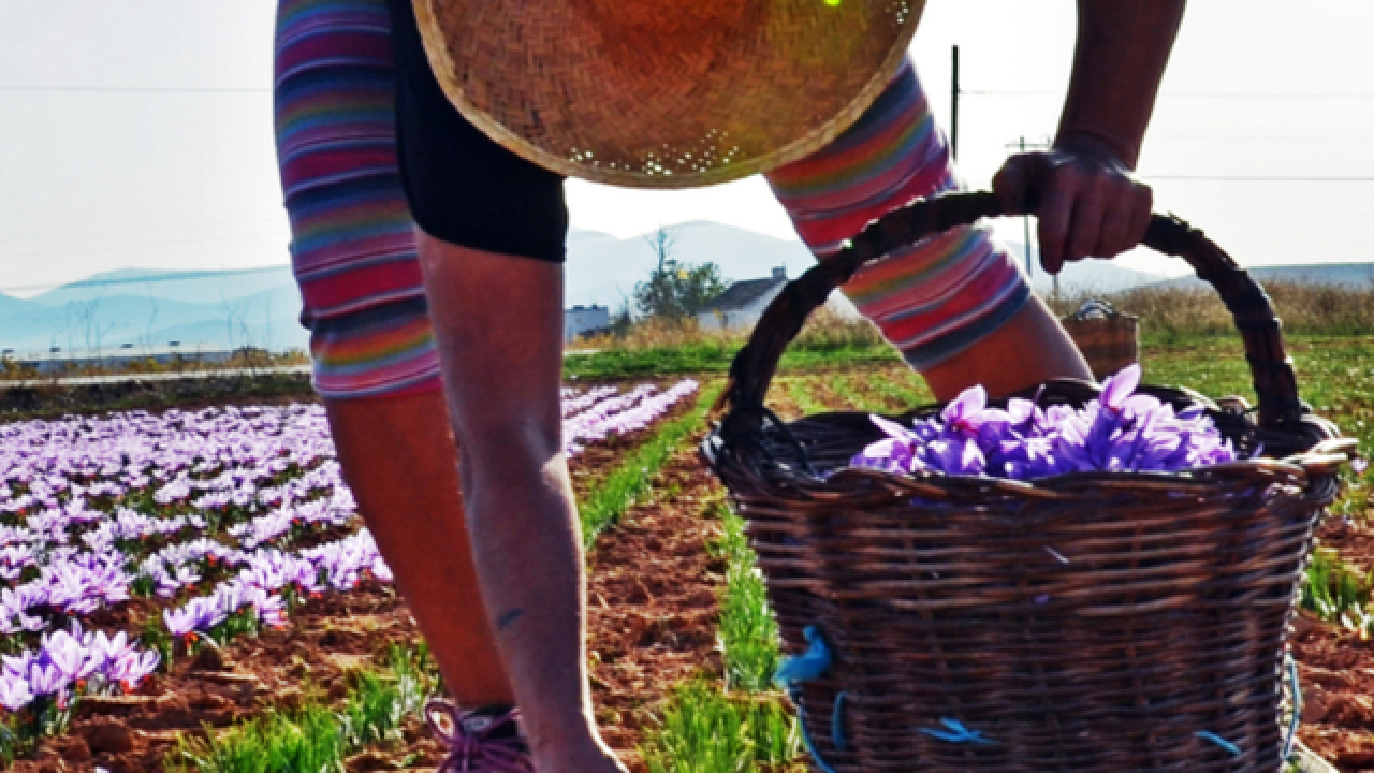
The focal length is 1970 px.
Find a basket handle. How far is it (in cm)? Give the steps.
Pixel: (973, 211)
Edges: (771, 305), (1274, 314)
Size in pixels = sqrt((1274 - 771)**2 + (314 - 305)**2) = 503 px
Physical size ~ 36.0 cm
Distance from the camera = focal length * physical size / size in pixels = 1970 * 36.0 / 503 = 141.0 cm
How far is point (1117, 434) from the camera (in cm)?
135.9
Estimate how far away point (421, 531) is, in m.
1.61
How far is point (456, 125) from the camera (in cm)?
140.9
